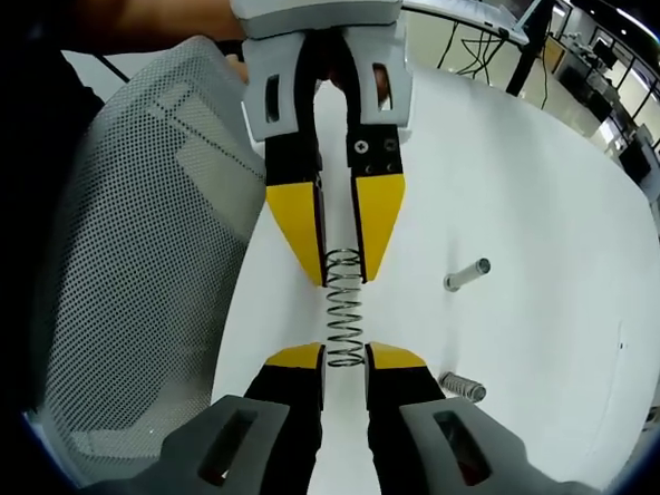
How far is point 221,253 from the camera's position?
0.234 meters

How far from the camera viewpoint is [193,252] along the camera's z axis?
0.202 m

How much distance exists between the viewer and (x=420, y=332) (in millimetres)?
178

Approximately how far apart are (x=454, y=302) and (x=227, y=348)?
0.672 ft

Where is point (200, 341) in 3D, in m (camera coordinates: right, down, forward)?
(-0.136, 0.099, 0.207)

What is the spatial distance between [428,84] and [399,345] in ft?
1.288

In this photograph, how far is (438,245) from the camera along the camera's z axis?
0.204 m

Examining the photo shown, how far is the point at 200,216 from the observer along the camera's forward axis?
8.09 inches

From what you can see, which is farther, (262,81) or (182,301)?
(182,301)

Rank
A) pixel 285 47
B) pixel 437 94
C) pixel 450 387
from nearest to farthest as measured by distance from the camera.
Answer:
pixel 285 47 < pixel 450 387 < pixel 437 94

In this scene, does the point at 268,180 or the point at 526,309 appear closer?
the point at 268,180

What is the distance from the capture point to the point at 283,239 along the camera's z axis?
0.716 ft

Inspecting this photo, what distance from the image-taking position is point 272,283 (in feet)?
0.667

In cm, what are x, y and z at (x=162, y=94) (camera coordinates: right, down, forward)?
(-14.5, -12.9, 13.1)

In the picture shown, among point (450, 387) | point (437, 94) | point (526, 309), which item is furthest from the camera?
point (437, 94)

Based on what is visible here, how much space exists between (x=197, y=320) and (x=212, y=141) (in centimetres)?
18.1

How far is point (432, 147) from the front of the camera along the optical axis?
0.248m

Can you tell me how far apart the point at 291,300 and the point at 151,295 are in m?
0.129

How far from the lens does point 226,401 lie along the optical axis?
5.5 cm

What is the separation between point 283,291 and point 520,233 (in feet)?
0.845

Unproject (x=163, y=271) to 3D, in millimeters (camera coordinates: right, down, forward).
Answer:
(-148, 22, 172)

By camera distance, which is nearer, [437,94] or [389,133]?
[389,133]

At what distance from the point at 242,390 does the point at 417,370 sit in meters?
0.165
